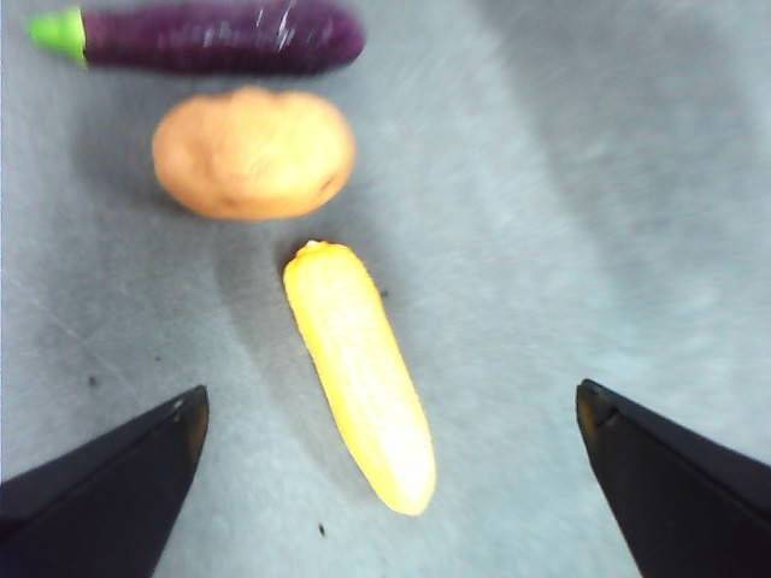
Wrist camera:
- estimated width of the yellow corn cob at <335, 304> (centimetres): 4
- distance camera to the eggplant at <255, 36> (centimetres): 29
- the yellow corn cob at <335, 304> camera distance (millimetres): 253
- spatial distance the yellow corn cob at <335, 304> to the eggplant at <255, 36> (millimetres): 152
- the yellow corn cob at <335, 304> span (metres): 0.14
